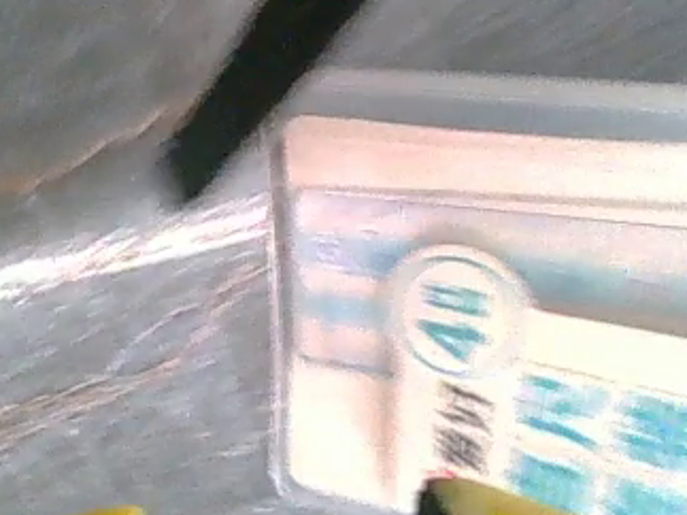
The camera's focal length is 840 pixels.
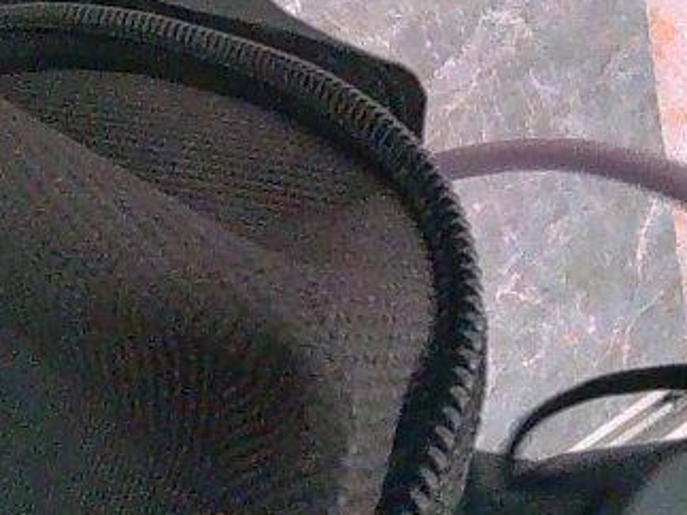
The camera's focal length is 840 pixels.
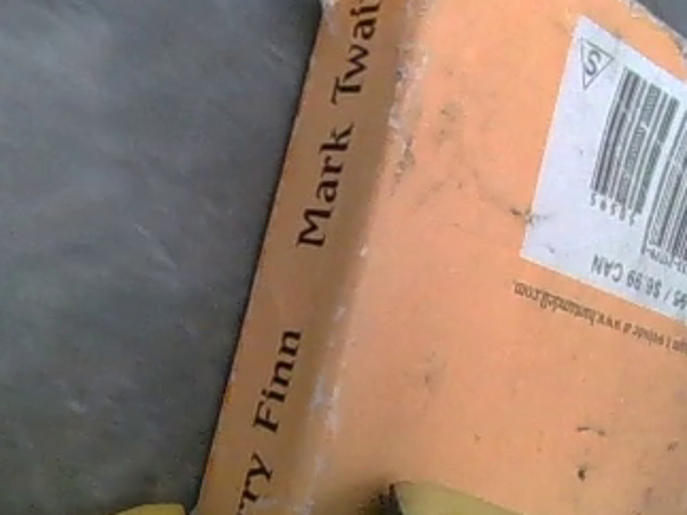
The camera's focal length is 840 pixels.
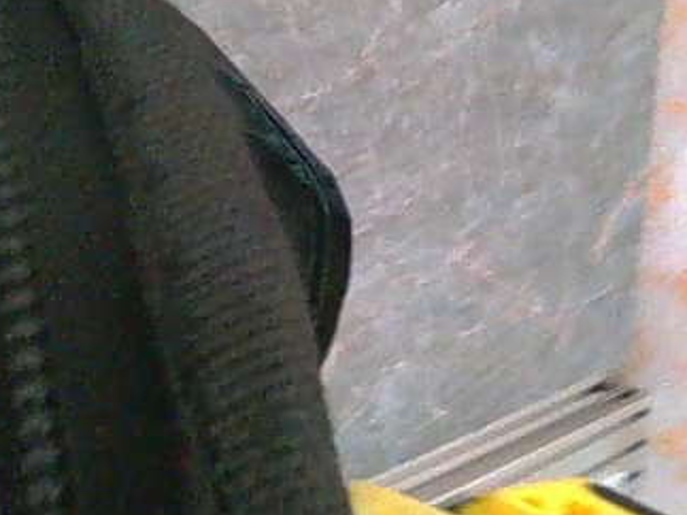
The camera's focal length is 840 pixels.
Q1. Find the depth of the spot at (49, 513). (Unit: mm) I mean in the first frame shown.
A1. Around 152 millimeters

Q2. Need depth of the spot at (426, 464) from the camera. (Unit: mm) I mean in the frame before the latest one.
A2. Around 100 millimeters

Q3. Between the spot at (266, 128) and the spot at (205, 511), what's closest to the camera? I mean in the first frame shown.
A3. The spot at (266, 128)

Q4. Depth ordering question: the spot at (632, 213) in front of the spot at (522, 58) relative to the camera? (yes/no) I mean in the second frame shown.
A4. No

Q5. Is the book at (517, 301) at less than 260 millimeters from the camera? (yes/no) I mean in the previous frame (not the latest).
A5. Yes

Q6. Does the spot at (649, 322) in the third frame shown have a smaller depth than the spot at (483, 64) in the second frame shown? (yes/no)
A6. Yes

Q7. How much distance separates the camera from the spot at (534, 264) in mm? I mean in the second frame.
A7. Around 588 millimeters

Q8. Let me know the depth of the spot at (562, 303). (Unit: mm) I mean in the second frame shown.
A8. Around 610 millimeters

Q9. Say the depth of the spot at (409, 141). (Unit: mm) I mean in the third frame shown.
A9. Around 91 millimeters

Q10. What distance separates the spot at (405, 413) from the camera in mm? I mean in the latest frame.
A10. Around 543 millimeters

